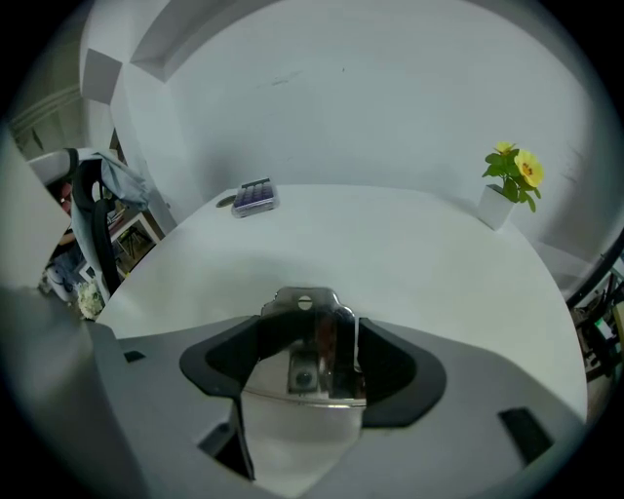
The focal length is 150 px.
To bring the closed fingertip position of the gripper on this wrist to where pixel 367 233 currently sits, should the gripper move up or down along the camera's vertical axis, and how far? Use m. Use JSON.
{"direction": "up", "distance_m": 0.071}

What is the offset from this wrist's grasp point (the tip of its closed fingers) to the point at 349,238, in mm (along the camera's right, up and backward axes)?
(55, 64, -83)

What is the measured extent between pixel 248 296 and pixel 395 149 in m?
0.457

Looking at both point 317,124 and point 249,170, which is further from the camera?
point 249,170

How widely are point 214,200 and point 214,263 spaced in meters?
0.288

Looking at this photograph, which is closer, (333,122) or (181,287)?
(181,287)

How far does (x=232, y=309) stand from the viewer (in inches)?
5.01

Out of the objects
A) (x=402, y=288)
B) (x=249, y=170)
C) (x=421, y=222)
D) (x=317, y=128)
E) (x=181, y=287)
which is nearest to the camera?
(x=402, y=288)

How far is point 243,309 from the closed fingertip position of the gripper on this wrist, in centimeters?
6.3

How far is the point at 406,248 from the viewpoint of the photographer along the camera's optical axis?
167 mm

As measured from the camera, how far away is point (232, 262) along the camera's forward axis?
0.175 metres

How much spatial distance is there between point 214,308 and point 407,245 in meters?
0.236

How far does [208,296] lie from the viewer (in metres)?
0.140

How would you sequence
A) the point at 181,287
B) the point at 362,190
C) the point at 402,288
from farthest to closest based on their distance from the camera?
the point at 362,190, the point at 181,287, the point at 402,288

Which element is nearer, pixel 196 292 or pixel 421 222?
pixel 196 292

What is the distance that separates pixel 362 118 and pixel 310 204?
0.279m

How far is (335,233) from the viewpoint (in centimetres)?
20.0

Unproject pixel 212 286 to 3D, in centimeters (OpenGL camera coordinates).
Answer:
(-11.9, -4.7, -15.1)

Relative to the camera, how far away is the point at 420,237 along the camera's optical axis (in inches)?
7.01

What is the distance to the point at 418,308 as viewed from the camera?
0.361 ft

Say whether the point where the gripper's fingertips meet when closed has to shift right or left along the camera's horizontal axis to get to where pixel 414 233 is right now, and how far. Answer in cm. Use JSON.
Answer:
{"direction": "right", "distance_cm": 15.2}

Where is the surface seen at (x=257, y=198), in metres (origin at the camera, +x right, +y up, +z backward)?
(-0.102, 0.089, -0.255)

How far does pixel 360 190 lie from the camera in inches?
12.16

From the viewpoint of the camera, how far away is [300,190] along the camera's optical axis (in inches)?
13.04

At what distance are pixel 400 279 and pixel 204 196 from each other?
2.999ft

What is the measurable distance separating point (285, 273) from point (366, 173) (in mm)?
385

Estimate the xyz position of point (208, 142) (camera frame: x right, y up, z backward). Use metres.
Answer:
(-0.425, 0.420, -0.447)
